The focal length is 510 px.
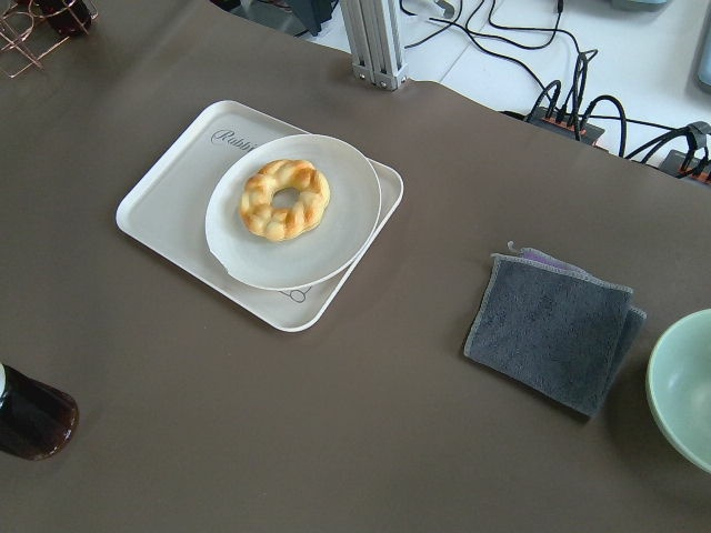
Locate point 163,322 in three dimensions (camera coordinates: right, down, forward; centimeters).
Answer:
(-21.0, 6.3, 55.9)

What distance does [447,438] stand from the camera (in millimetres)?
454

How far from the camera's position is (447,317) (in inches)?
19.82

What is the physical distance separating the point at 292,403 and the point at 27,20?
0.84m

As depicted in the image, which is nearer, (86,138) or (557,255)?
(557,255)

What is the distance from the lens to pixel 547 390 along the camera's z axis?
44.4cm

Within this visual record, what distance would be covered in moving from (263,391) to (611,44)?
68.7cm

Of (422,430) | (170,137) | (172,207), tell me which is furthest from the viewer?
(170,137)

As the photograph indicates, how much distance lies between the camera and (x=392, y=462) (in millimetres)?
453

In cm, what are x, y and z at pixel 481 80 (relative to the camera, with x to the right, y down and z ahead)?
(18.5, -27.4, 76.3)

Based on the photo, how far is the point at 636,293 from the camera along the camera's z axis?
479mm

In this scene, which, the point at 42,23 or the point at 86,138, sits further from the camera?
the point at 42,23

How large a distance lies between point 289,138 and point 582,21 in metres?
0.51

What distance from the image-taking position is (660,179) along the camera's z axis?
0.53 metres

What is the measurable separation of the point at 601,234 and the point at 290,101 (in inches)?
16.13

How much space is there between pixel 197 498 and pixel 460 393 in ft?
0.85

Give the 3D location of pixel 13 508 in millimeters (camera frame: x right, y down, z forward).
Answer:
(-334, 237, 496)

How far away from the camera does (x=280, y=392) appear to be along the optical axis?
1.640ft

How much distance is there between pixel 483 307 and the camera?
0.49 meters

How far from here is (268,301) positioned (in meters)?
0.55

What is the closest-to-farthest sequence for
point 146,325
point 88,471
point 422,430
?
point 422,430
point 88,471
point 146,325

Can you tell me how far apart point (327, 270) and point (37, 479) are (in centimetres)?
35.3

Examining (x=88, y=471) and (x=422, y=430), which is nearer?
(x=422, y=430)
